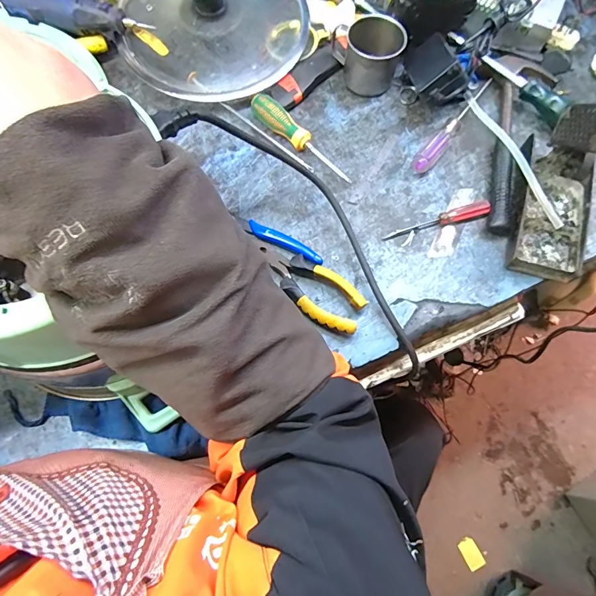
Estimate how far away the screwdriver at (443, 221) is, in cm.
43.6
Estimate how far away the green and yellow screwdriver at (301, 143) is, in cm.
46.6
